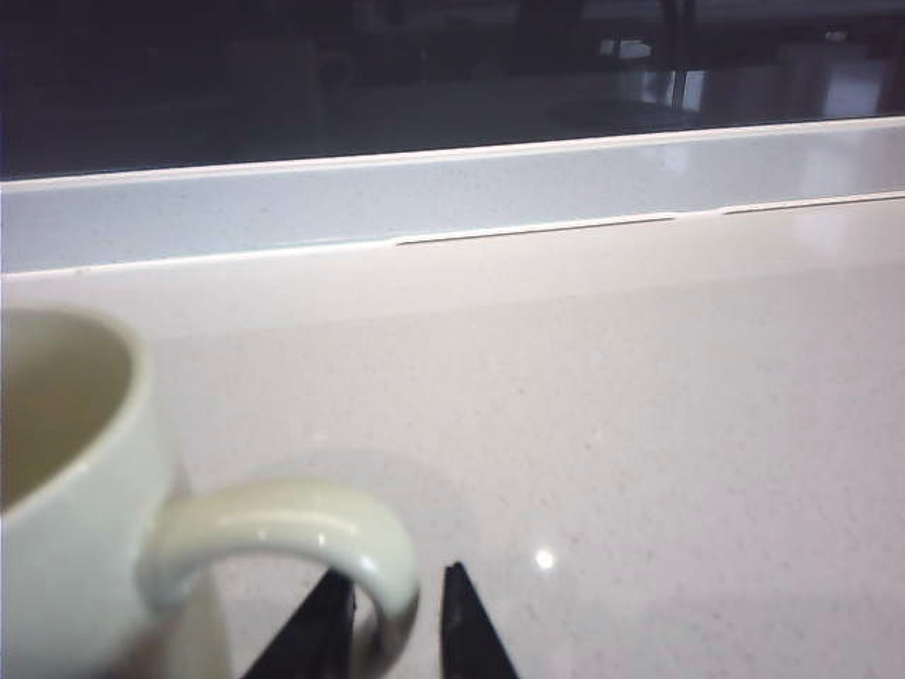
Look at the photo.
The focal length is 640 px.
**Question:** Relative to the gripper, how far over to the left or right is the mug seen at (111, 548)?
**Answer:** left by 35 millimeters

**Question:** how much up/down does the arm need to go, in the gripper's own frame, to face the mug seen at (111, 548) straight on
**Answer:** up by 17 millimeters

